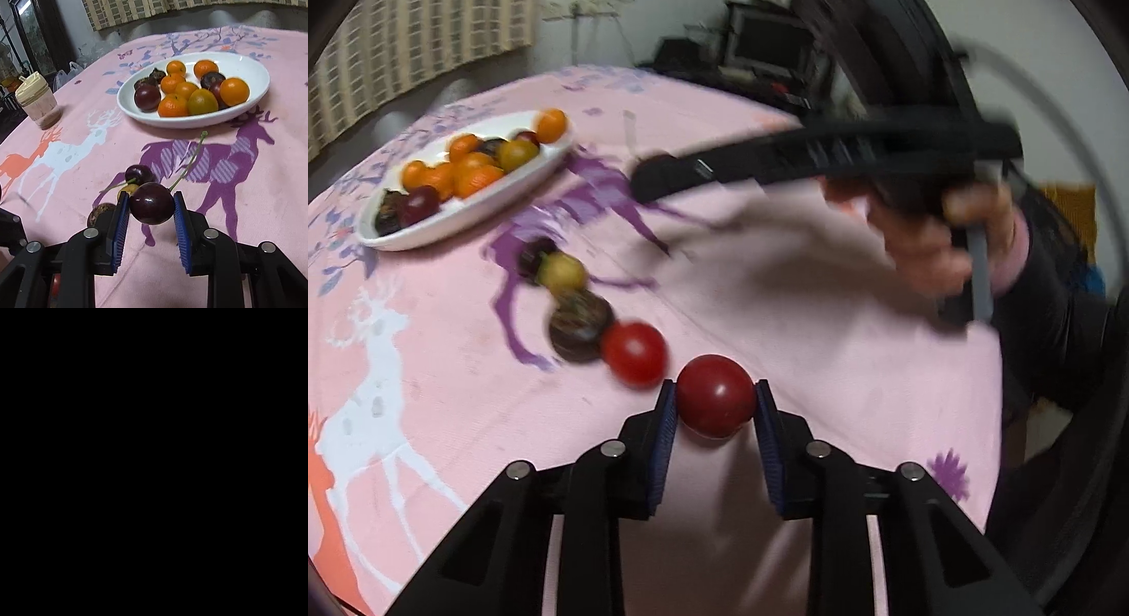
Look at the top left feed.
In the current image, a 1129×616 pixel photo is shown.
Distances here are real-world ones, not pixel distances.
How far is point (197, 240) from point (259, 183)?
119 mm

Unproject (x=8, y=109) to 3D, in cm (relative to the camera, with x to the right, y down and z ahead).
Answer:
(-278.3, -82.8, 283.9)

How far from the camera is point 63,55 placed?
4.638 ft

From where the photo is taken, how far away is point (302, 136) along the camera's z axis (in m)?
0.180

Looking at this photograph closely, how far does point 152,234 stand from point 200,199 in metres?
0.056

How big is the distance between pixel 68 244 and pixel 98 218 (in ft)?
0.081

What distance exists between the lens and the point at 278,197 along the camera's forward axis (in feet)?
0.486

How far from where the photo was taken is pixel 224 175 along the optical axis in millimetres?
185

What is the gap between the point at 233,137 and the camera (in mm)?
217

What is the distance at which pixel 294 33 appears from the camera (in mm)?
414

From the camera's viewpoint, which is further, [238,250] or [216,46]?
[216,46]

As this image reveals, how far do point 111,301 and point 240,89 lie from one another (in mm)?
246

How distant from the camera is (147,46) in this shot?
23.45 inches

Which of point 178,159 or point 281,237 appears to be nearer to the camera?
point 281,237

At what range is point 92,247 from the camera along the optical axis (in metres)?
0.073

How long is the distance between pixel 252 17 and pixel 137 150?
3.400 feet

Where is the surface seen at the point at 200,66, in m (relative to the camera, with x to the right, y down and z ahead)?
(0.080, -0.149, 0.301)

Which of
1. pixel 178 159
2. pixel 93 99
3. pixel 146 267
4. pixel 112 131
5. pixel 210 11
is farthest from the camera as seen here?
pixel 210 11

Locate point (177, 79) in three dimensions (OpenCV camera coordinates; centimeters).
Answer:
(3.7, -11.8, 28.8)

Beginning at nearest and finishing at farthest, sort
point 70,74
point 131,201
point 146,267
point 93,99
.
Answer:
point 131,201 → point 146,267 → point 93,99 → point 70,74

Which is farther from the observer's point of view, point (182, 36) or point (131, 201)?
point (182, 36)

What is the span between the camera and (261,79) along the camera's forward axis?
9.80 inches

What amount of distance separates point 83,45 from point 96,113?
145.0 cm
